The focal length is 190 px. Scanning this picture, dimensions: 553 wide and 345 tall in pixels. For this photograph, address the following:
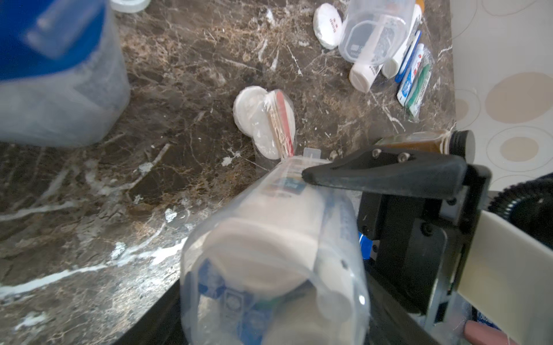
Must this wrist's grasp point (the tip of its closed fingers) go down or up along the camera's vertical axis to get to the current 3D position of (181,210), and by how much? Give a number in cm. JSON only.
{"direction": "up", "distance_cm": 2.1}

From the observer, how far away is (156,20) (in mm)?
149

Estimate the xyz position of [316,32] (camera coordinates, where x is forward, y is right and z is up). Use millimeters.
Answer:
(231, 52, 156)

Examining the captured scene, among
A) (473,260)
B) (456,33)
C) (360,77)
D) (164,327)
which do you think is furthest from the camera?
(456,33)

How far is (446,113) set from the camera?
460 mm

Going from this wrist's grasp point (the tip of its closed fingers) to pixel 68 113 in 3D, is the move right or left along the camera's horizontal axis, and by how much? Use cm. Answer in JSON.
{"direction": "left", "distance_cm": 7.7}

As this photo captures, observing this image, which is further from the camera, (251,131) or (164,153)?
(251,131)

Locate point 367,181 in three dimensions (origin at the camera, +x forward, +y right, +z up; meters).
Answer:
(0.101, 0.049, -0.004)

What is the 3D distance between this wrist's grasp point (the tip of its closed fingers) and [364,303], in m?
0.044

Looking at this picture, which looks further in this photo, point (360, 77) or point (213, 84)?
point (360, 77)

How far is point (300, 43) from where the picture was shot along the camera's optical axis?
22.3 cm

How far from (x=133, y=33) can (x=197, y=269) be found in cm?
16.8

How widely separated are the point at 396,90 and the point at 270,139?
0.279 meters

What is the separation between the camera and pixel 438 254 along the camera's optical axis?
0.111 meters

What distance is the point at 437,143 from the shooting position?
237mm

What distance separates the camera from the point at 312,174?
0.107 meters

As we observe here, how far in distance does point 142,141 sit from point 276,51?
155 mm

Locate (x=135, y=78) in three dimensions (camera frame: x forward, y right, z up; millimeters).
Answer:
(143, -102, 65)

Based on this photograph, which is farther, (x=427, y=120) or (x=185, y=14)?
(x=427, y=120)

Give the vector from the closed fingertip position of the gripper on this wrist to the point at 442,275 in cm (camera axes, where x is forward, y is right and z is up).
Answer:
(1.8, 9.9, -0.6)

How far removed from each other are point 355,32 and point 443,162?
0.180 metres

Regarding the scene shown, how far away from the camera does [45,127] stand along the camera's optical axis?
69mm

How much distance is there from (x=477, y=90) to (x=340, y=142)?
20.18 inches

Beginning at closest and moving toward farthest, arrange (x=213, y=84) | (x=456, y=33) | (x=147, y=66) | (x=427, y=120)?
1. (x=147, y=66)
2. (x=213, y=84)
3. (x=427, y=120)
4. (x=456, y=33)

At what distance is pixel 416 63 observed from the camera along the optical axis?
337 mm

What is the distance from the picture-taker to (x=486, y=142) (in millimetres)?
507

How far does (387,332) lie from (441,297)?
0.083 meters
